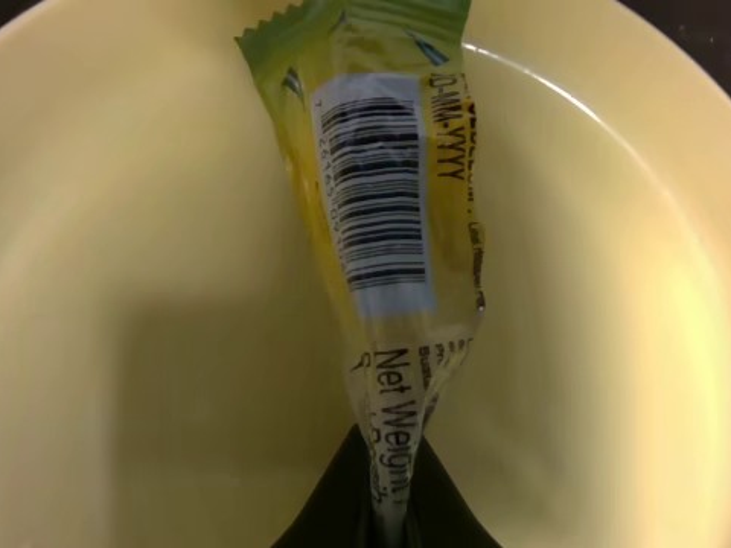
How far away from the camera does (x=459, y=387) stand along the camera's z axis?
0.348 ft

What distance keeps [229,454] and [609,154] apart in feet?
0.33

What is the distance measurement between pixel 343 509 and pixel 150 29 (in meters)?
0.08

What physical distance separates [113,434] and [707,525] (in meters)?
0.12

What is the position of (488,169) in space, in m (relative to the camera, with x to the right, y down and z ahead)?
(0.027, -0.023, 0.109)

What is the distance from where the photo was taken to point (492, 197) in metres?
0.11

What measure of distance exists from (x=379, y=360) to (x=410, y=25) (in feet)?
0.18

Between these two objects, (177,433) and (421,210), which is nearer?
(421,210)

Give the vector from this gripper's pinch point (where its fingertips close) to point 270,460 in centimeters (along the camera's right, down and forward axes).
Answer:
(-2.1, 0.3, 0.3)

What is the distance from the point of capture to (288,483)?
98mm

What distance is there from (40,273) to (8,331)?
11mm

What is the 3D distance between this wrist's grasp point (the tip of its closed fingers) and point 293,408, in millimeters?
18

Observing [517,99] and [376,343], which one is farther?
[517,99]

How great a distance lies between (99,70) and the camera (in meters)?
0.09

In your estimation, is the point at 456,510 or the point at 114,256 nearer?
the point at 456,510

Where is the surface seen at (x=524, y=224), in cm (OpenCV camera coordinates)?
(3.6, -1.1, 10.9)

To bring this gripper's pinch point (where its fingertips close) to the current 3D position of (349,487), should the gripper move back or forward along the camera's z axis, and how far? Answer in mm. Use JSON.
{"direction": "back", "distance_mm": 28}

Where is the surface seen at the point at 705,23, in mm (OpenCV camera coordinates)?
(88, -65, 124)

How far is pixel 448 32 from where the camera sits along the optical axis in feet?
0.26

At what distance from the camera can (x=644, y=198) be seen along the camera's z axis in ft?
0.35

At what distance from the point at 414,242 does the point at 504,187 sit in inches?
1.75

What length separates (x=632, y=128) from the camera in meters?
0.10

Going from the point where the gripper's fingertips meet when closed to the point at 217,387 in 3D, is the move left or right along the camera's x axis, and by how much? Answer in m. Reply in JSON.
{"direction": "left", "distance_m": 0.031}

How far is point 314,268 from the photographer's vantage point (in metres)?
0.10

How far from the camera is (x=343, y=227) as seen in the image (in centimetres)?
7.5
